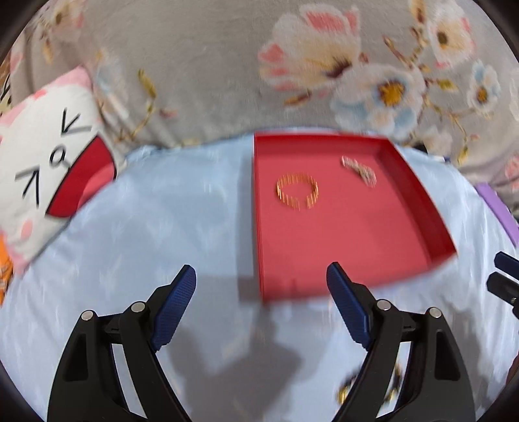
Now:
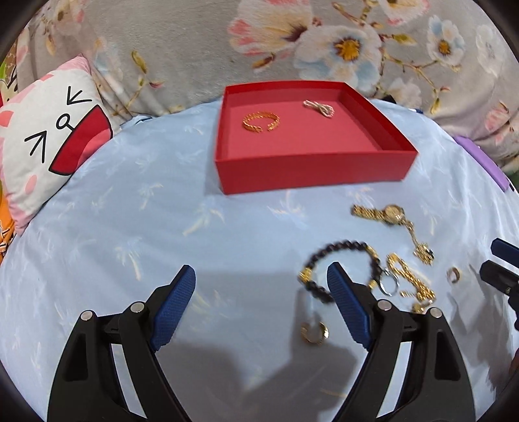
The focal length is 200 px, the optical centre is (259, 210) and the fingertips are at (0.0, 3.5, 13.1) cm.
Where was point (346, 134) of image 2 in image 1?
[389, 215]
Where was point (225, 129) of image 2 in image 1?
[257, 197]
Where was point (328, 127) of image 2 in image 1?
[369, 201]
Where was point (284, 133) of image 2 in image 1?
[322, 209]
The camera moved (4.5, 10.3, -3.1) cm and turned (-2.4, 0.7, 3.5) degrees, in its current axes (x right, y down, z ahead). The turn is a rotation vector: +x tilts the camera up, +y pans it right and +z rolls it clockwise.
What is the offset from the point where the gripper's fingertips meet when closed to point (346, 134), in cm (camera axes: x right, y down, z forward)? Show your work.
In image 1: (389, 215)
Lens distortion: too large to triangulate
Depth by eye ≈ 28.1 cm
Right of the camera ≈ 13.8 cm
Down from the camera ≈ -12.1 cm
From the fingertips = (right, down, depth) − fingertips = (13.8, -12.1, 28.1) − (0.0, 3.5, 13.1) = (13.8, -15.6, 15.0) cm
Between the fingers? no
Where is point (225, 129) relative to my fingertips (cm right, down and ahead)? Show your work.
In image 1: (257, 197)
Lens distortion: too large to triangulate
Depth by eye ≈ 26.7 cm
Right of the camera ≈ -4.8 cm
Down from the camera ≈ -11.6 cm
From the fingertips = (right, down, depth) − fingertips = (-4.8, -11.6, 26.7) − (0.0, 3.5, 13.1) = (-4.8, -15.1, 13.6) cm
Between the fingers? no
